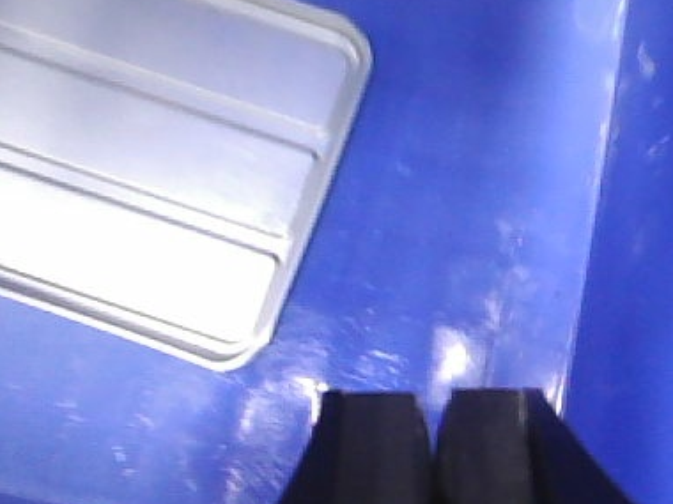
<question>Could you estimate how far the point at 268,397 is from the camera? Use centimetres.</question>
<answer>32.3</answer>
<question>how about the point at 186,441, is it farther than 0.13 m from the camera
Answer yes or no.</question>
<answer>Yes</answer>
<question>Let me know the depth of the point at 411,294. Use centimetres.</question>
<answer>33.2</answer>
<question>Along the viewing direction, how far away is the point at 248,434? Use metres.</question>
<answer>0.317</answer>
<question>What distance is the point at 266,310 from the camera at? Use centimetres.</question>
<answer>32.8</answer>
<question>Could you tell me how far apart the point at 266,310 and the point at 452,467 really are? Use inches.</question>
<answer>9.5</answer>
